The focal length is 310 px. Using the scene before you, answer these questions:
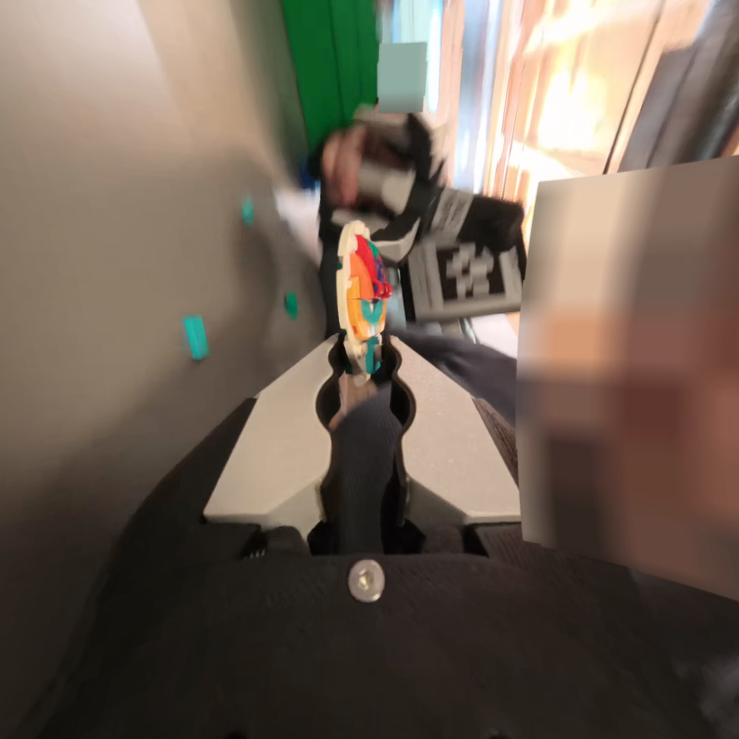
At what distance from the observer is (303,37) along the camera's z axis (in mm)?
345

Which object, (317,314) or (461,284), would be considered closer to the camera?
(317,314)

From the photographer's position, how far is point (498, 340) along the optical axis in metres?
4.387

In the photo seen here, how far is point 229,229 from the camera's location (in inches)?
6.53

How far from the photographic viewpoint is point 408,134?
0.622 ft

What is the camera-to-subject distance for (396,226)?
22.2 centimetres

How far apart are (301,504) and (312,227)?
0.382 m

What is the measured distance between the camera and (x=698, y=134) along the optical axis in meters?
1.737

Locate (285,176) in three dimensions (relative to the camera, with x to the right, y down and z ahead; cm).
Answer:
(-7.8, -18.0, 28.9)

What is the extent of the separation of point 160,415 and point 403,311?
2.447 feet

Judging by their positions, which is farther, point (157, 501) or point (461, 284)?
point (461, 284)

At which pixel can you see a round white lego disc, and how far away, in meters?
(361,288), 0.121 meters

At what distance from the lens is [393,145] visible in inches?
8.71

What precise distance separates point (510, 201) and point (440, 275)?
0.498 metres

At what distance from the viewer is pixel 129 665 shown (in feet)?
0.136

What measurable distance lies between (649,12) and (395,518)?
4.369 m

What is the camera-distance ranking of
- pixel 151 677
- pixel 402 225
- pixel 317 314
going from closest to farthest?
pixel 151 677 < pixel 402 225 < pixel 317 314

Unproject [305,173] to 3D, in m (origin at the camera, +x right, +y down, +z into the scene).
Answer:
(-0.079, -0.240, 0.378)
